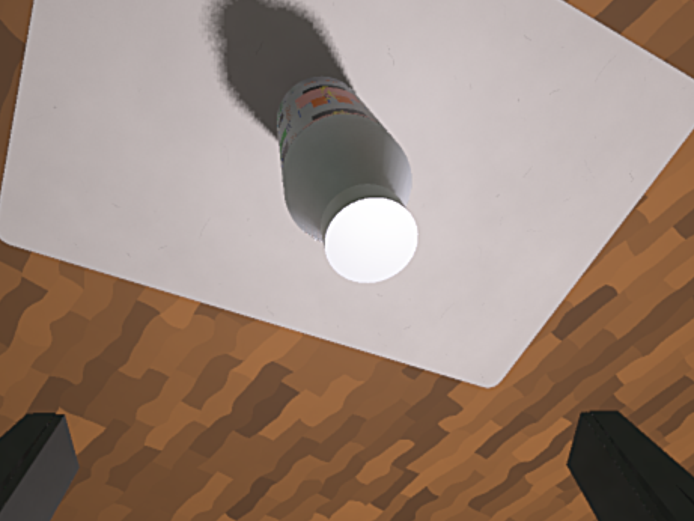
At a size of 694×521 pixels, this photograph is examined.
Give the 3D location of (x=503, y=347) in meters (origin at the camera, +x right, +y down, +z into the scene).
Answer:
(0.125, 0.069, 0.409)

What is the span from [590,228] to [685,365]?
187 millimetres

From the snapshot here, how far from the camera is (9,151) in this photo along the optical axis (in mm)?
282

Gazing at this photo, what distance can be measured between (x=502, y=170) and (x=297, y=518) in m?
0.37

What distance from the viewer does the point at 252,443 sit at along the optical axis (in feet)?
1.39

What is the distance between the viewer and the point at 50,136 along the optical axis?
282 millimetres

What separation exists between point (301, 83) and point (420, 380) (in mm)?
254

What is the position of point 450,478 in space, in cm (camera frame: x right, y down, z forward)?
(9.8, 20.7, 48.2)

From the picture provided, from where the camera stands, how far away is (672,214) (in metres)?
0.37

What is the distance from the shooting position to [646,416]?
0.48 meters

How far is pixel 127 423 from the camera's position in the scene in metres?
0.39

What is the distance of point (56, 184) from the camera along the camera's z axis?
29.5cm

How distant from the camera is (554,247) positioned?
370 millimetres

